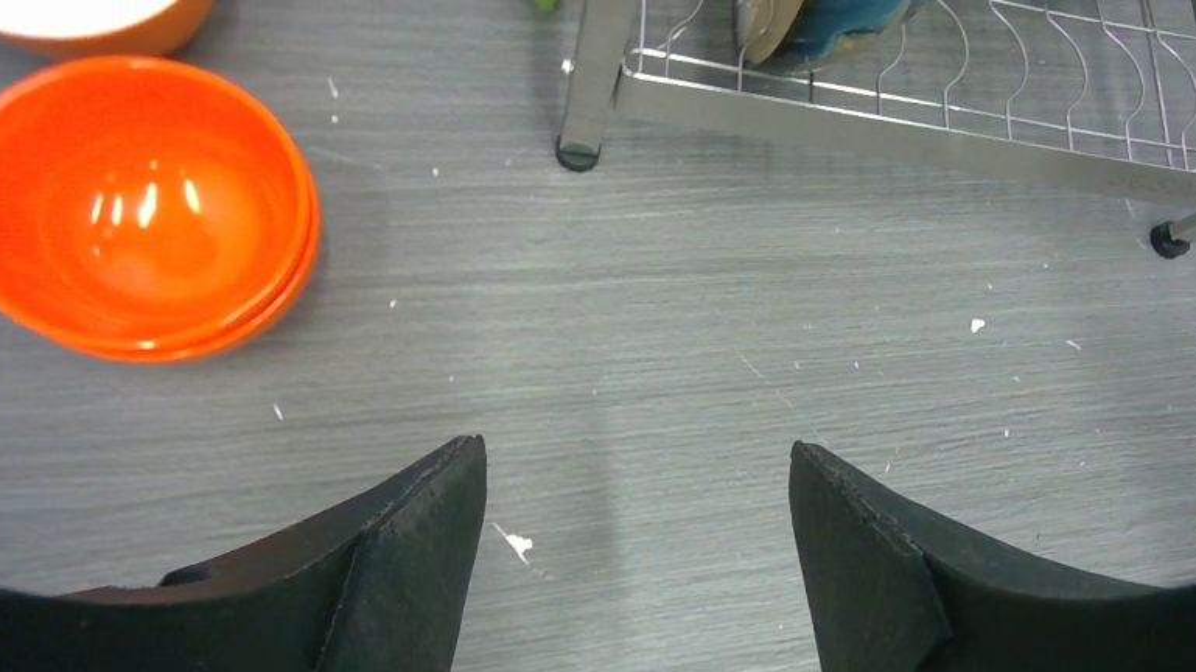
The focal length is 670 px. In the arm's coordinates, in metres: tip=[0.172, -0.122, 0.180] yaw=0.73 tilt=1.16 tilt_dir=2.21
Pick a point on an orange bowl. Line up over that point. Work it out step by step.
Orange bowl: pixel (150, 201)
Going straight down, the gripper lands at: (561, 516)
Gap right in the picture: about -0.171 m
Gap up in the picture: about 0.115 m
Picture right, in the arm's axes = (cos(yaw), sin(yaw)) = (cos(0.73), sin(0.73)) = (0.745, 0.667)
Picture up, in the arm's axes = (-sin(yaw), cos(yaw)) = (-0.667, 0.745)
Move = gap right * picture right + gap up * picture up = -0.171 * (0.745, 0.667) + 0.115 * (-0.667, 0.745) = (-0.204, -0.028) m
New position = tip + move = (0.172, -0.122) + (-0.204, -0.028) = (-0.032, -0.150) m
Length of the move = sqrt((-0.204)^2 + (-0.028)^2) = 0.206 m
Lined up to begin with (within 0.02 m)? 0.206 >= 0.02, so no
